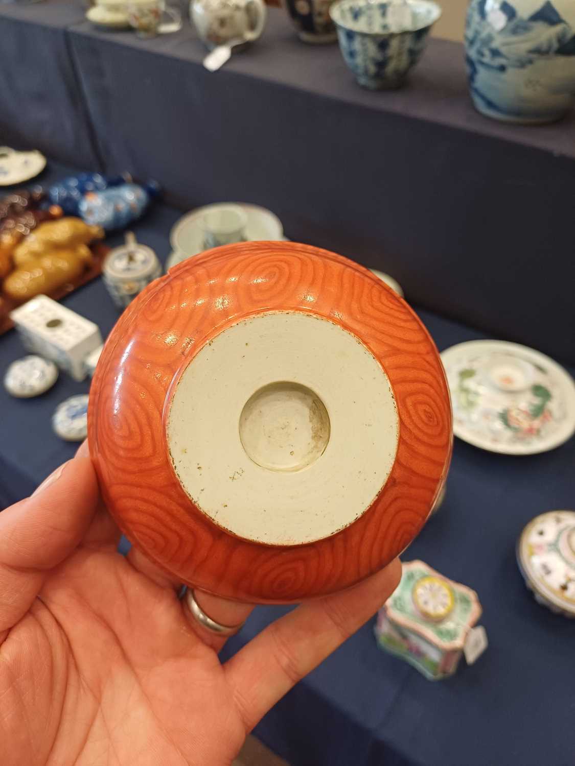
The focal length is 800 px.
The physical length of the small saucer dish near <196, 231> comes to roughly 12.0 cm.
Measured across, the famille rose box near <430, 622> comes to 7.9 cm.
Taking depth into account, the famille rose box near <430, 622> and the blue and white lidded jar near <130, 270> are 47.3 cm apart.
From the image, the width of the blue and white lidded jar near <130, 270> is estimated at 6.9 cm.
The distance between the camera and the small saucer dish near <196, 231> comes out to 87.5 cm.
